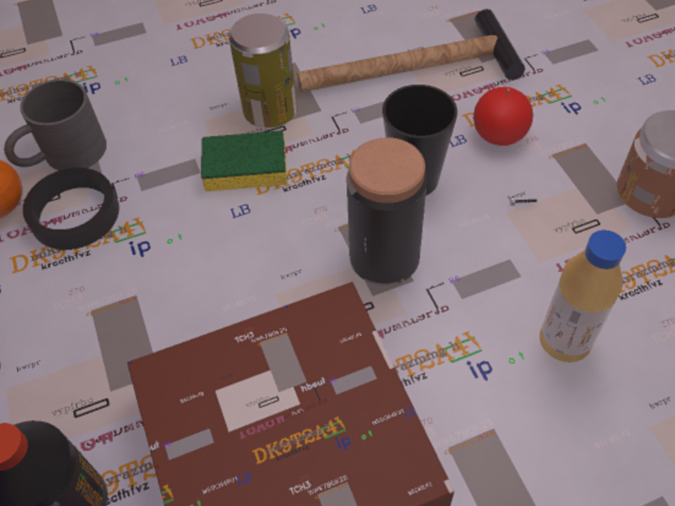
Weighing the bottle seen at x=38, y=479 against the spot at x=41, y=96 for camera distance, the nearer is the bottle seen at x=38, y=479.
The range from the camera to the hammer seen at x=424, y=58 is 933 mm.
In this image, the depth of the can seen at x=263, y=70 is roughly 823 mm.
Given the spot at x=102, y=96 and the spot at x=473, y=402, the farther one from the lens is the spot at x=102, y=96.
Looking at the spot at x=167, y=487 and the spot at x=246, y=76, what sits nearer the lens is the spot at x=167, y=487.
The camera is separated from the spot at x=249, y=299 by 767 mm.
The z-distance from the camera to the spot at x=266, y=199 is 841 mm.
